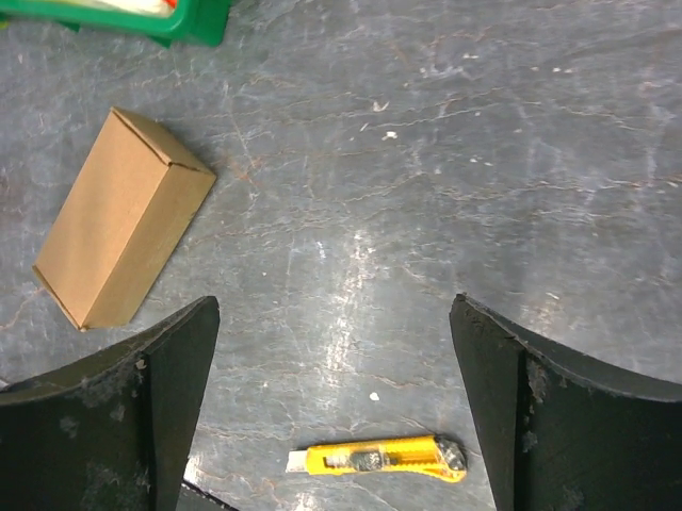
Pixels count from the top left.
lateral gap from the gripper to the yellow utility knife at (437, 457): 7.3 cm right.
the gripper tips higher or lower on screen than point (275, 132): Lower.
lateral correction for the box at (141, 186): Left.
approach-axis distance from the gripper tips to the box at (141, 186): 17.9 cm.
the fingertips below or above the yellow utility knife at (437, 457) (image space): Above.
